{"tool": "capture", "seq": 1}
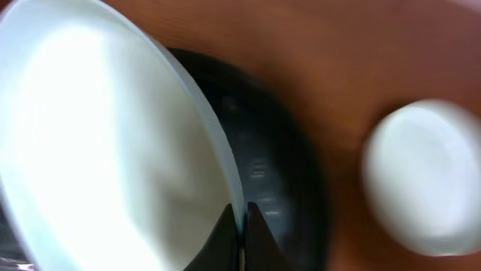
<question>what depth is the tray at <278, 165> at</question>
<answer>About 11.0 in from the camera.</answer>
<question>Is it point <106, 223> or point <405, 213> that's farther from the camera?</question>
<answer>Point <405, 213>.</answer>
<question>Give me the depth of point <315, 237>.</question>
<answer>10.4 in.</answer>
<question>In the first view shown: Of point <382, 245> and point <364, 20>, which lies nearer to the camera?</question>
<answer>That's point <382, 245>.</answer>
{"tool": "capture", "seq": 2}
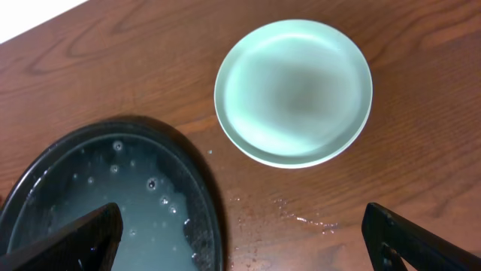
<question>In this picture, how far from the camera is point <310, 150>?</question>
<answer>I'd say 11.3 in.</answer>
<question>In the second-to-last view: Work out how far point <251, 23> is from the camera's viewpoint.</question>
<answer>Somewhere near 13.0 in.</answer>
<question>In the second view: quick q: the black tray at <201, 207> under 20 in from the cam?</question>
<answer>yes</answer>
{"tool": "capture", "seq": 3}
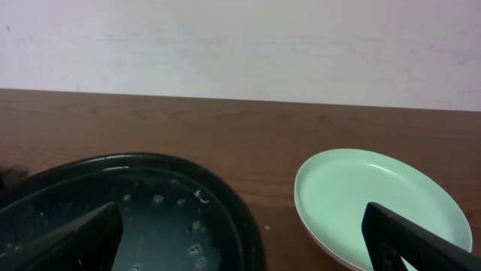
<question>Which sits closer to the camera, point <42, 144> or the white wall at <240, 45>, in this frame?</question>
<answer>Point <42, 144> is in front.</answer>
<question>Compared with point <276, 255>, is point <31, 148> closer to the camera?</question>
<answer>no</answer>
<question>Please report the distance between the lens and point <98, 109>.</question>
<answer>Around 22.8 in.</answer>
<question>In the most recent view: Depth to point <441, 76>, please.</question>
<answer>It's roughly 20.7 in from the lens.</answer>
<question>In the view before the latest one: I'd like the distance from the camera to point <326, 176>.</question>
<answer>11.1 in, roughly.</answer>
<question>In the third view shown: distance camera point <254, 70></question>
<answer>Around 22.6 in.</answer>
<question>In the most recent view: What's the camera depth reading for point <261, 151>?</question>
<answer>It's about 16.8 in away.</answer>
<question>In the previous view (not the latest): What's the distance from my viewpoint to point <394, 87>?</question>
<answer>11.4 in.</answer>
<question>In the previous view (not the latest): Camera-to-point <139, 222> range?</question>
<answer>Around 12.7 in.</answer>
